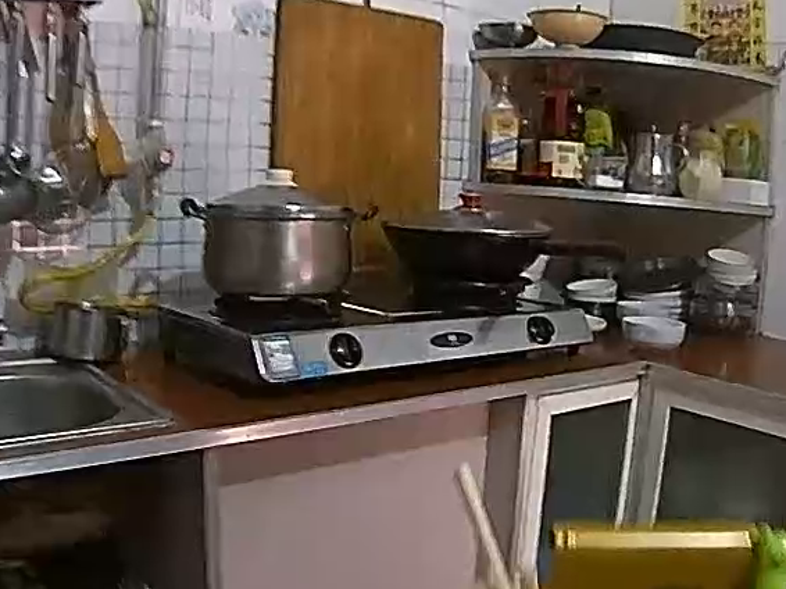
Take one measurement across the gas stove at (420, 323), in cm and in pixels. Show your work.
True size ≈ 75.5 cm
Opposite edges: (162, 340), (582, 313)
Size in pixels = √((582 - 162)² + (340 - 313)²) = 421 px
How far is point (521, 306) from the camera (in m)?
1.592
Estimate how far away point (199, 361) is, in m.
1.330
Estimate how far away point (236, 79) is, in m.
1.594
